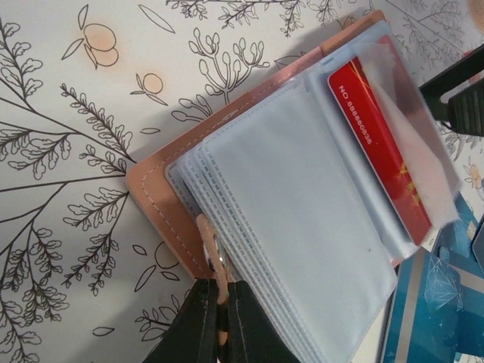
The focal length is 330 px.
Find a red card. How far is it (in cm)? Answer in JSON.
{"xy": [348, 81], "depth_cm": 12.7}
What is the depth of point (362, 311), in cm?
12.1
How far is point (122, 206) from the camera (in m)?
0.097
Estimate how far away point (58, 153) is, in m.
0.090
